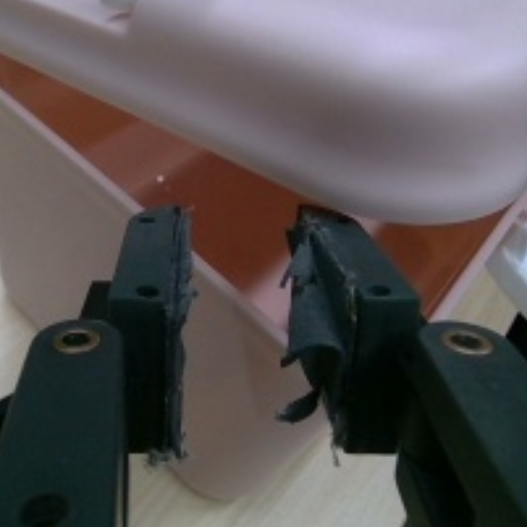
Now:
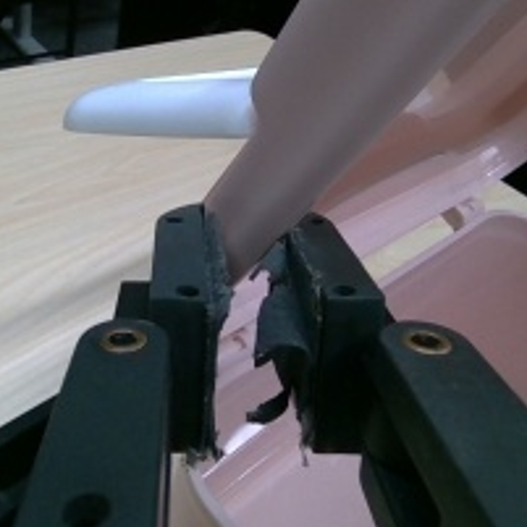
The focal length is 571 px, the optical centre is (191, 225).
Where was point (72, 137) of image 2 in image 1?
out of view
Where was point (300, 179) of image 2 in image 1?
moved
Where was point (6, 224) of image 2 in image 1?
out of view
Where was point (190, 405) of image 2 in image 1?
on the gripper
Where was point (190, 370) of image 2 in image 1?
on the gripper
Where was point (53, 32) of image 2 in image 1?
out of view
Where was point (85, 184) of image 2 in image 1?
out of view
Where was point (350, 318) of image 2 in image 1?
on the gripper
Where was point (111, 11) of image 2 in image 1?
out of view
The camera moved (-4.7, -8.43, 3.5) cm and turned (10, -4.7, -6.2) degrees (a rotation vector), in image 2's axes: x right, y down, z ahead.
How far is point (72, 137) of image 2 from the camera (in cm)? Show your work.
In image 1: out of view, so can't triangulate
Estimated depth ≈ 45.7 cm
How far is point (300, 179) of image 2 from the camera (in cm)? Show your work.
In image 1: it moved, so can't triangulate
Estimated depth ≈ 9.3 cm
